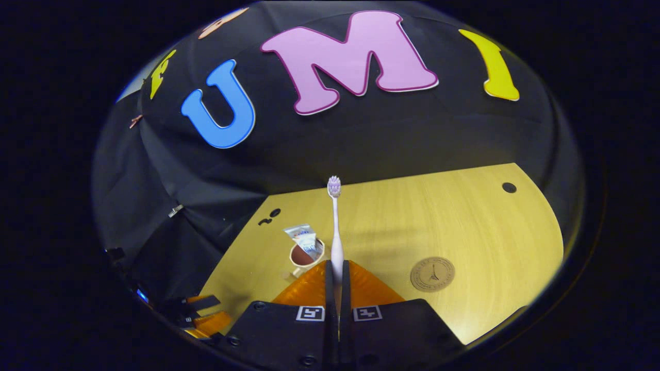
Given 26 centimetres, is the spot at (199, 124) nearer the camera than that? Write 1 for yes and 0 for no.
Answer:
0
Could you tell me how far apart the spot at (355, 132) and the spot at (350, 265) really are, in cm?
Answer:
38.7 centimetres.
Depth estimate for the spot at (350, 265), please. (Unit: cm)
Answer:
12.4 centimetres.
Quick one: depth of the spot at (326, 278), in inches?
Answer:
4.0 inches.
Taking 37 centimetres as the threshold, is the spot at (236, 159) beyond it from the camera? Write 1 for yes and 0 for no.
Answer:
1
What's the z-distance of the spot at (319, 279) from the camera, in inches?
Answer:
4.0 inches.
